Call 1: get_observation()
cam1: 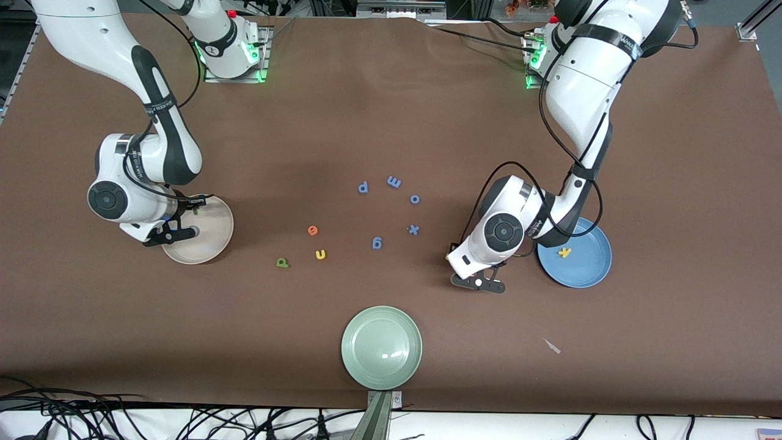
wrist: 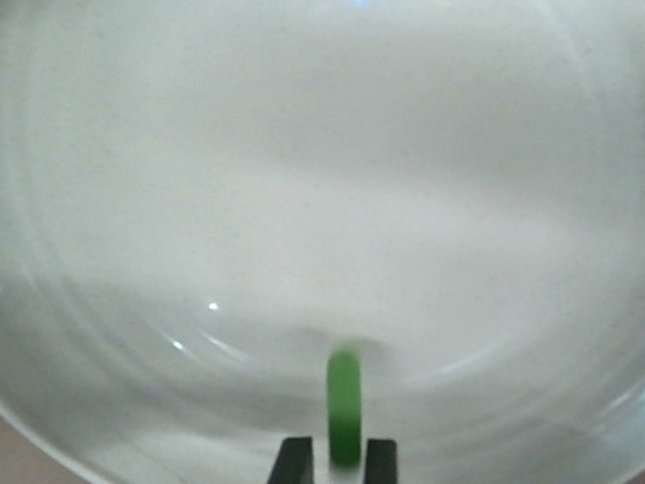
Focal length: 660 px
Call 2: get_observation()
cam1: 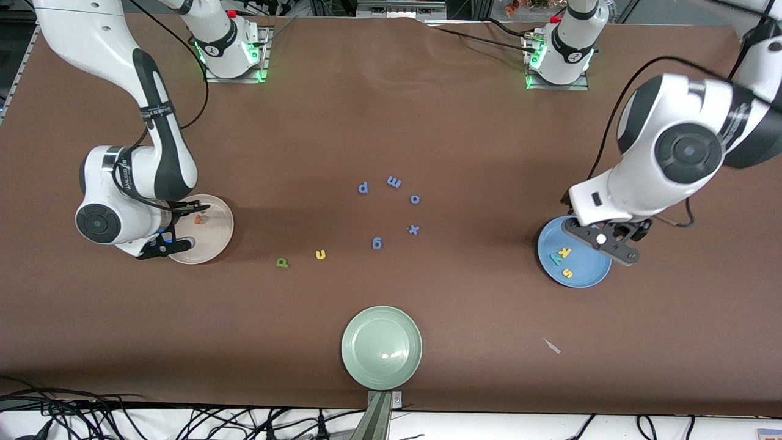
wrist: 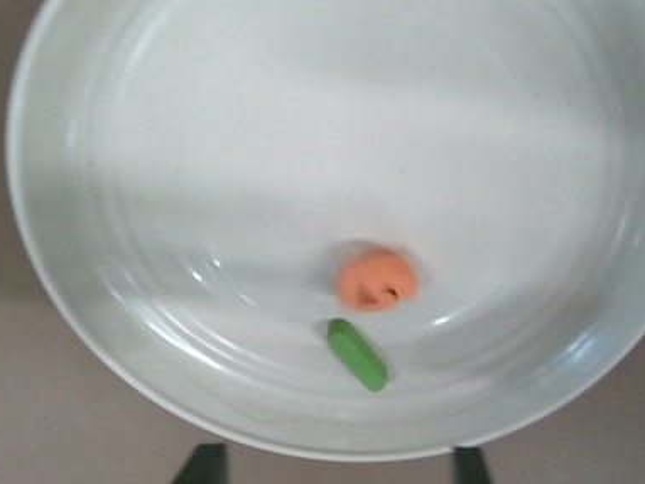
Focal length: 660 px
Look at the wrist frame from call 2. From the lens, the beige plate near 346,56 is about 184 millimetres away.
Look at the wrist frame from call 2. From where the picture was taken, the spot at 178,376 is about 235 millimetres away.
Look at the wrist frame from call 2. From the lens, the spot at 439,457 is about 272 millimetres away.
